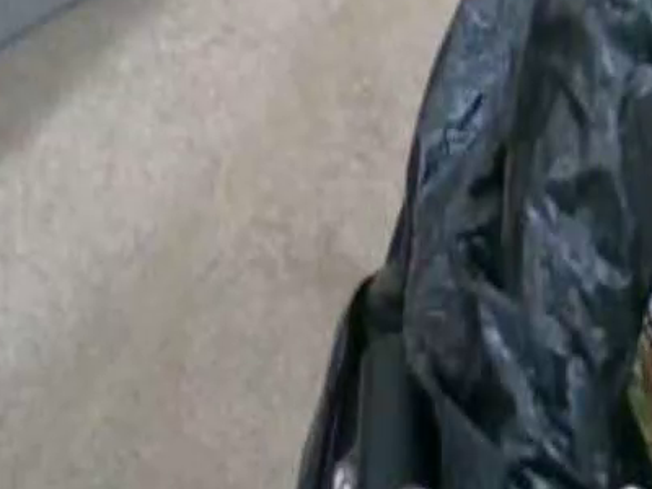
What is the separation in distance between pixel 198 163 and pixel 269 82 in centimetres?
7.9

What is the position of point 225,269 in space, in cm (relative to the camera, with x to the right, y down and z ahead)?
(-6.5, 1.4, 53.7)

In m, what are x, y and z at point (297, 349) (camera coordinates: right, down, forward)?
(-0.017, 0.052, 0.517)

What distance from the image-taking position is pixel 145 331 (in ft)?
1.680

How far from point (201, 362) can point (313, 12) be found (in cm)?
25.2

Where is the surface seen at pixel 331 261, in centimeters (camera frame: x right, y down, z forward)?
(0.5, 1.0, 54.9)

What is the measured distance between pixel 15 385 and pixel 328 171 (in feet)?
0.763

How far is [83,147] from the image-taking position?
56.9 cm

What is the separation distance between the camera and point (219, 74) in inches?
24.09

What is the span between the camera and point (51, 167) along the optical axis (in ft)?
1.835

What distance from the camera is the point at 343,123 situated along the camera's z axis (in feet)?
1.981

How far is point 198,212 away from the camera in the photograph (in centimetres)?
55.7

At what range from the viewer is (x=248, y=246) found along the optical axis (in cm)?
54.7

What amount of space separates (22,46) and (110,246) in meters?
0.145

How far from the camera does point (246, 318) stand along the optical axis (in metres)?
0.523

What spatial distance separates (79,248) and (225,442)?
141mm

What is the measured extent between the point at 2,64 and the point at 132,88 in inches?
3.50

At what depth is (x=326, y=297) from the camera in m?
0.536
